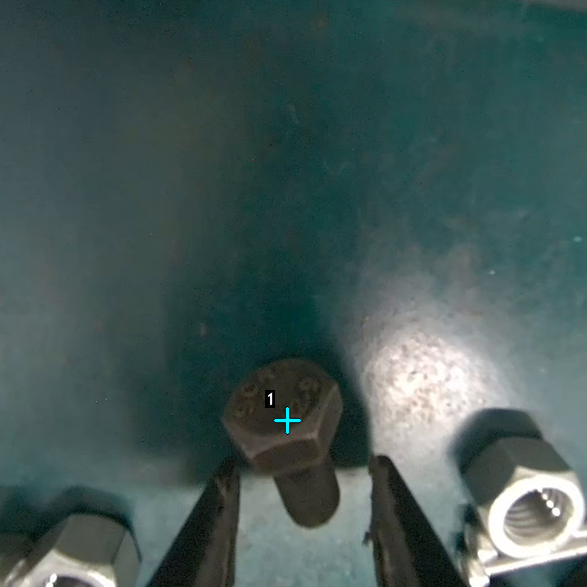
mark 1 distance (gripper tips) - 28 mm
